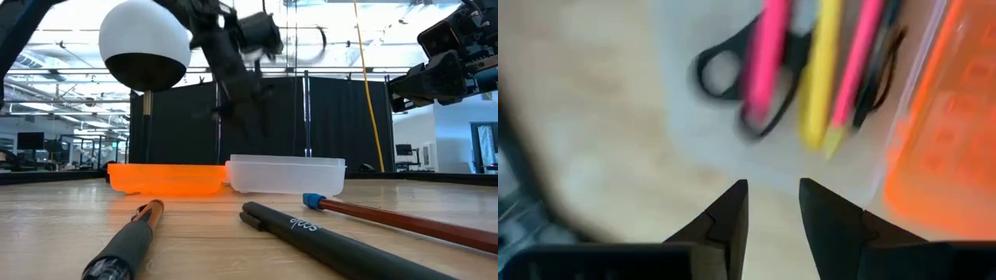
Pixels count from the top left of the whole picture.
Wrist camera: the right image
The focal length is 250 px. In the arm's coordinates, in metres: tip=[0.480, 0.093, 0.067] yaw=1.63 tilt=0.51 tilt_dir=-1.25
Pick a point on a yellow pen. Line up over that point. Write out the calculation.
Yellow pen: at (820, 78)
Going straight down, the gripper lands at: (810, 135)
Error right in the picture ≈ 0.002 m
Error up in the picture ≈ 0.036 m
Picture right, in the arm's axes = (cos(yaw), sin(yaw)) = (cos(1.63), sin(1.63)) = (-0.059, 0.998)
Picture up, in the arm's axes = (-sin(yaw), cos(yaw)) = (-0.998, -0.059)
Move = error right × picture right + error up × picture up = 0.002 × (-0.059, 0.998) + 0.036 × (-0.998, -0.059) = (-0.036, 0.000) m
Goal = tip + move = (0.480, 0.093) + (-0.036, 0.000) = (0.444, 0.093) m
Length of the move = √((-0.036)² + 0.000²) = 0.036 m
Lined up to begin with (within 0.02 m)? 0.036 ≥ 0.02, so no
